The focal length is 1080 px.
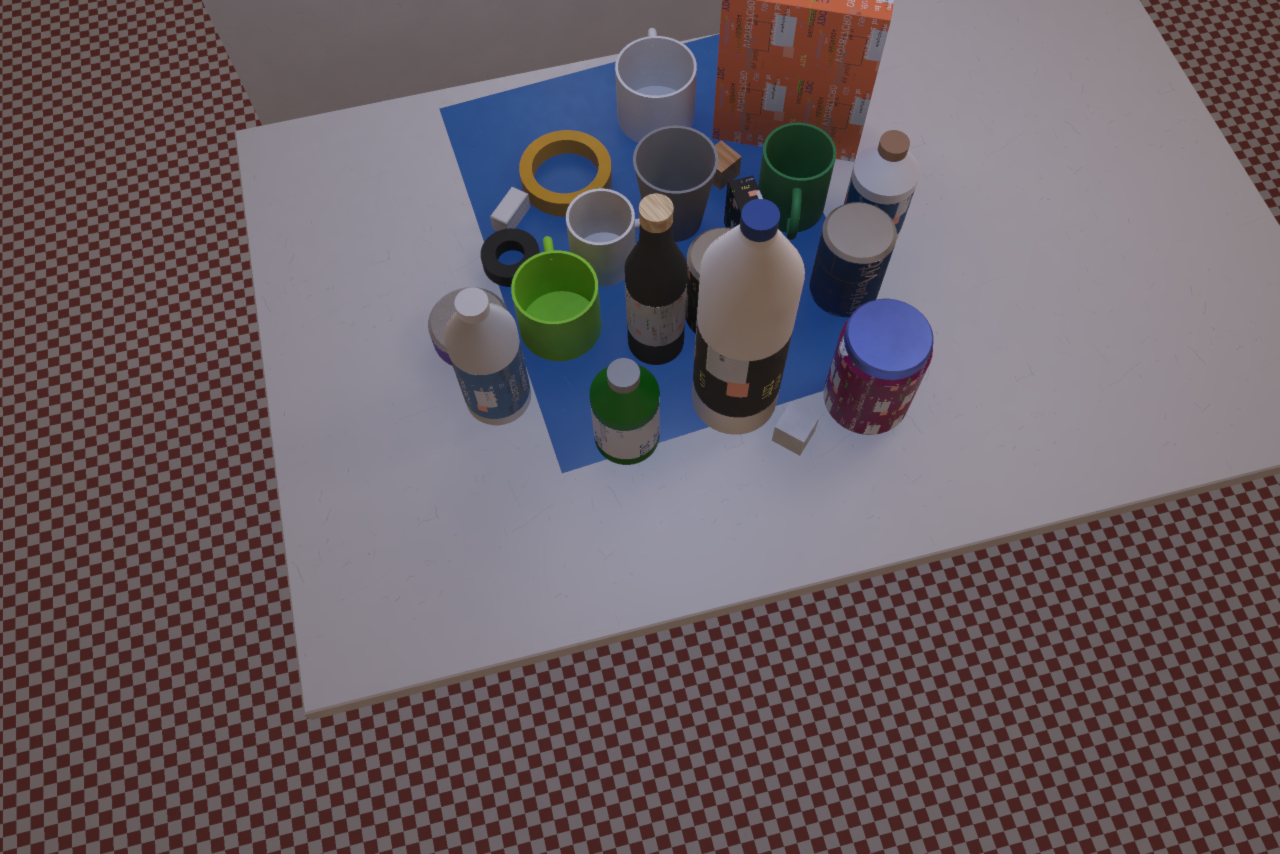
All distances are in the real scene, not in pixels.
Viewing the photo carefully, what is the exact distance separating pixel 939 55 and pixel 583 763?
3.595 ft

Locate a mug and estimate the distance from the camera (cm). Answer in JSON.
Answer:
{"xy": [602, 225], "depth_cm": 119.6}

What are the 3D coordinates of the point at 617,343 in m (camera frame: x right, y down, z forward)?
(-0.024, -0.089, 1.151)

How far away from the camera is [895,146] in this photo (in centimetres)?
108.2

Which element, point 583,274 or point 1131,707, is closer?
point 583,274

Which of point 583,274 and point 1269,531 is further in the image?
point 1269,531

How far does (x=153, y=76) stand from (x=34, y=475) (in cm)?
88.2

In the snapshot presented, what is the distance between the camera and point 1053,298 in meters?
1.168

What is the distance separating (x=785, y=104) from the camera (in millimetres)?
1191

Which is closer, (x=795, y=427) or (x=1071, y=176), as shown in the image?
(x=795, y=427)

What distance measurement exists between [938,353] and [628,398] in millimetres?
361

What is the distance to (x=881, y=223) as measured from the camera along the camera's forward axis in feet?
3.542

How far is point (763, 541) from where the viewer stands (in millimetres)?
1054

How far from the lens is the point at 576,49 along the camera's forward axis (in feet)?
5.080

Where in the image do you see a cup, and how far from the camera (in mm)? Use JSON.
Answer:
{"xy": [677, 170], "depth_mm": 1193}

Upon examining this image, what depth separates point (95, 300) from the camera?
197.4 cm

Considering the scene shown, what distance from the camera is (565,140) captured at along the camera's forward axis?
1240 mm

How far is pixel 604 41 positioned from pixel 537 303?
568mm

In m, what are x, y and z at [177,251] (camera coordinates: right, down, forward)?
(-0.863, -0.327, 2.018)
